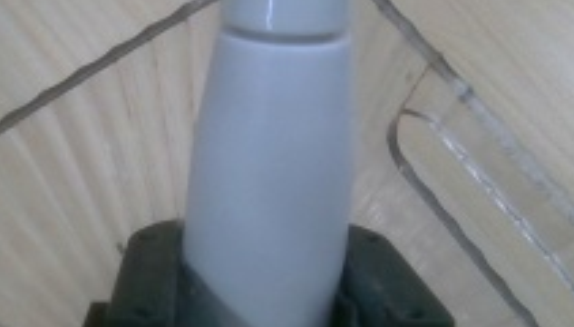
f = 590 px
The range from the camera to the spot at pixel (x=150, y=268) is 0.083 metres.
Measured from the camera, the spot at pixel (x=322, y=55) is 0.080 metres away.
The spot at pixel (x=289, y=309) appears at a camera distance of 0.086 metres.
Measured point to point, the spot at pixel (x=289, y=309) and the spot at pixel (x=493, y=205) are 0.146 metres apart.
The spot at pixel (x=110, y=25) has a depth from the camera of 0.223 metres.
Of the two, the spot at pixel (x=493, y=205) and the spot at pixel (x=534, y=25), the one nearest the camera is the spot at pixel (x=493, y=205).
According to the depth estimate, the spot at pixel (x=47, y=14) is 0.222 metres from the camera.
